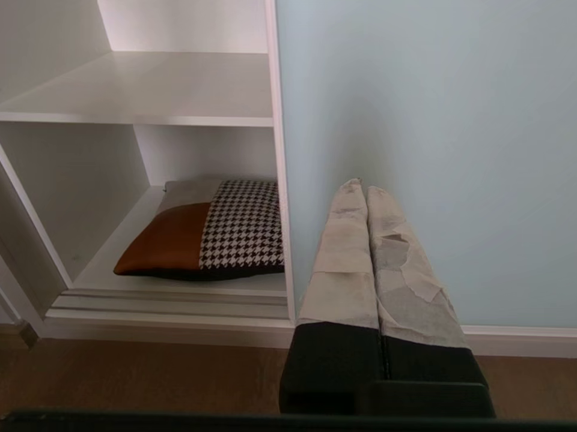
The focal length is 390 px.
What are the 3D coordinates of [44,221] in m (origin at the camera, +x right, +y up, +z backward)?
(-0.562, -0.012, -0.953)

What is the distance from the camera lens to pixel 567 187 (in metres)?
0.625

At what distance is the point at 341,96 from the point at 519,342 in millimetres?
710

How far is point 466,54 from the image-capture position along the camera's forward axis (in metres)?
0.527

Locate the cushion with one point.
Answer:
(205, 231)

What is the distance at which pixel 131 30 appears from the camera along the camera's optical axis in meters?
1.110

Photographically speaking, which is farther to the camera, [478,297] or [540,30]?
[478,297]

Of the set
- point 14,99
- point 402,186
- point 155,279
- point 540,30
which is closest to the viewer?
point 540,30

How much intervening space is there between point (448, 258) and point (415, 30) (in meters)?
0.440

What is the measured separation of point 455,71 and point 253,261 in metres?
0.604

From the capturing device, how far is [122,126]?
1.227 meters

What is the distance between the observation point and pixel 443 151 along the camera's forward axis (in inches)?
24.33

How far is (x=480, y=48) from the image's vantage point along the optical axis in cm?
51.9

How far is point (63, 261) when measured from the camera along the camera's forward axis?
1018 mm

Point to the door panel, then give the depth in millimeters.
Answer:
(481,150), 608 millimeters

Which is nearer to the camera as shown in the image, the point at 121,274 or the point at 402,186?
the point at 402,186

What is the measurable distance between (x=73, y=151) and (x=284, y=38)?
2.359ft

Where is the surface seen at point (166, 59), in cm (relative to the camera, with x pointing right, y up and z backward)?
(-32.2, 41.7, -106.5)

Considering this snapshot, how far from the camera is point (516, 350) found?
861 mm
